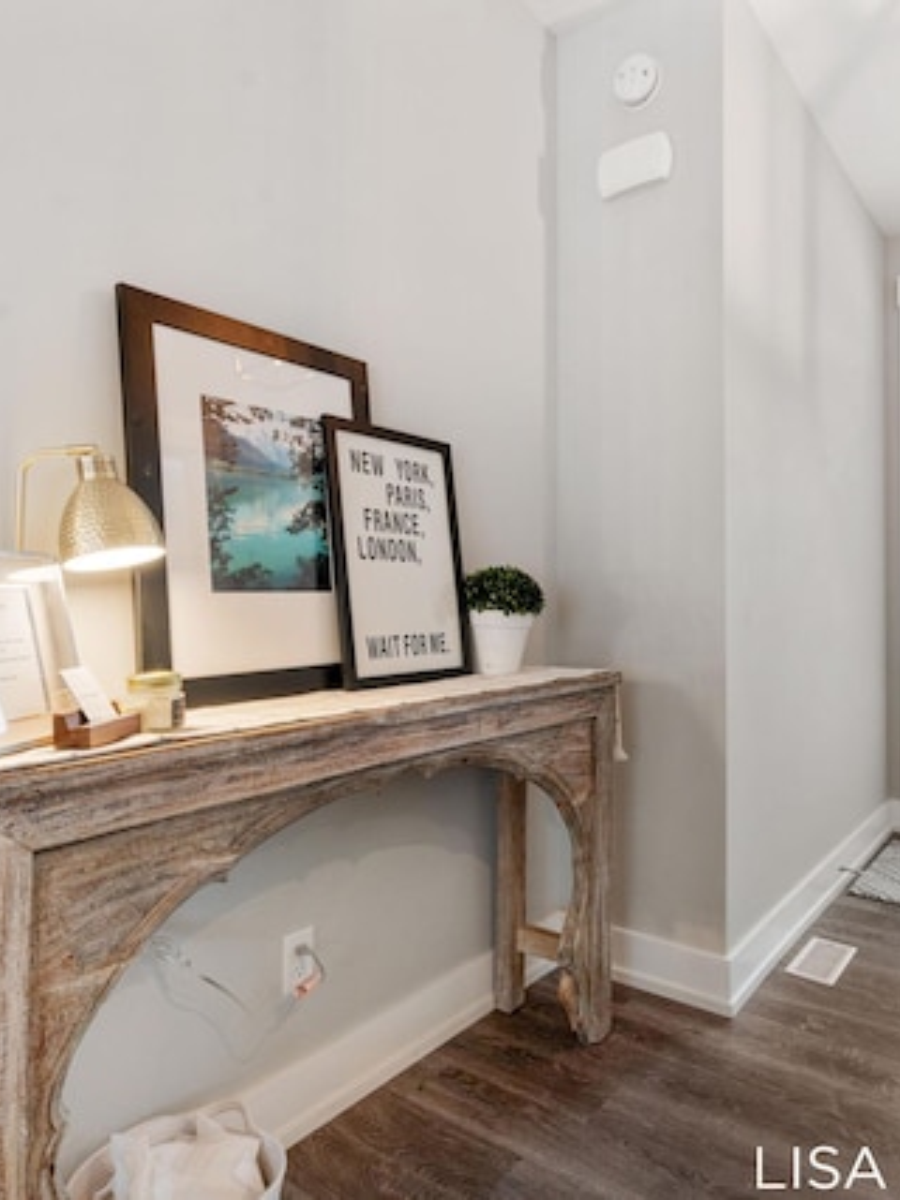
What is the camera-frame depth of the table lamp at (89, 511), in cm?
113.1
